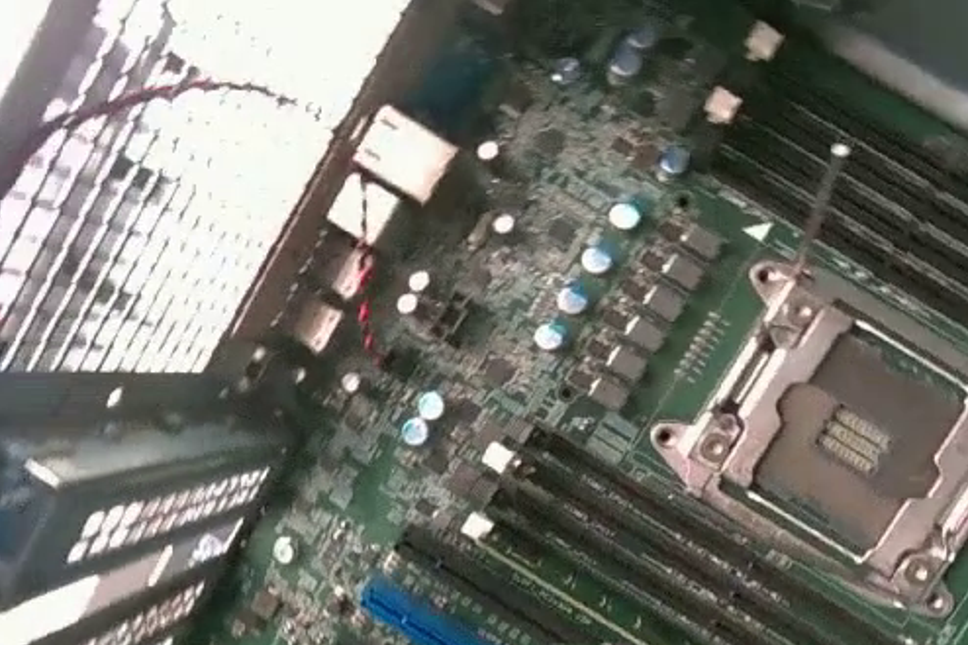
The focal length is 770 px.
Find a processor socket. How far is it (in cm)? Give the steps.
Location: (851, 428)
Opposite edges: (800, 532), (918, 324)
Size in pixels = sqrt((918 - 800)^2 + (532 - 324)^2) = 239 px
Physical size: about 7.0 cm
Distance = focal length * physical size / size in pixels = 770 * 7.0 / 239 = 22.6 cm
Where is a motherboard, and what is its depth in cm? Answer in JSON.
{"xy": [843, 477], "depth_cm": 22.6}
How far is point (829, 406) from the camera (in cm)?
22.6
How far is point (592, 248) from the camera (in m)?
0.224
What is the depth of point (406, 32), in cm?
20.1
